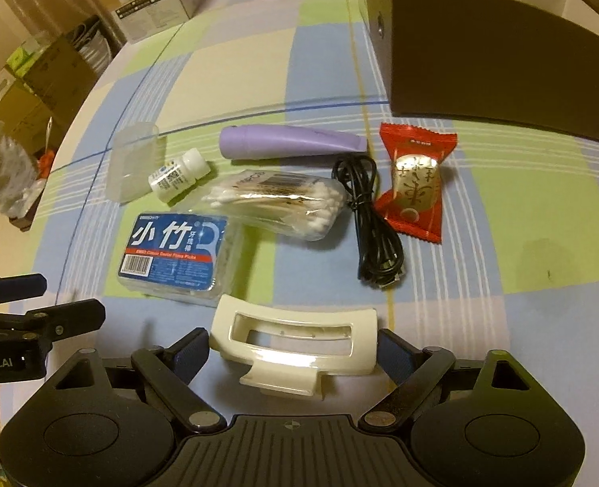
Of the pair the spot at pixel (341, 216) and the spot at pixel (73, 111), the one farther out is the spot at pixel (73, 111).
The vector from the spot at pixel (341, 216) to the spot at pixel (98, 119) has a length of 37 centimetres.
The distance from the camera to the spot at pixel (289, 313) is 14 centimetres.
The estimated depth of the spot at pixel (358, 287) from the camera is 18 centimetres.
The camera sees the spot at pixel (72, 262) at a depth of 23 centimetres.
